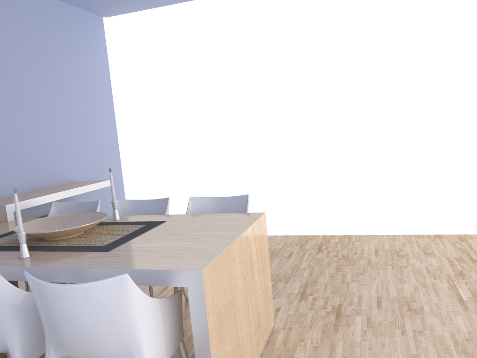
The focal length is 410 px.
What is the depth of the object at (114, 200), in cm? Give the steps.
Edges: (109, 168), (116, 220)
Actual size ≈ 34.3 cm
Apparent size = √((116 - 109)² + (220 - 168)²) = 52 px
Depth = focal length × actual size / apparent size = 410 × 34.3 / 52 = 270.4 cm
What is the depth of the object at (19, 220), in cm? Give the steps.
Edges: (14, 185), (22, 258)
Actual size ≈ 34.7 cm
Apparent size = √((22 - 14)² + (258 - 185)²) = 73 px
Depth = focal length × actual size / apparent size = 410 × 34.7 / 73 = 194.9 cm
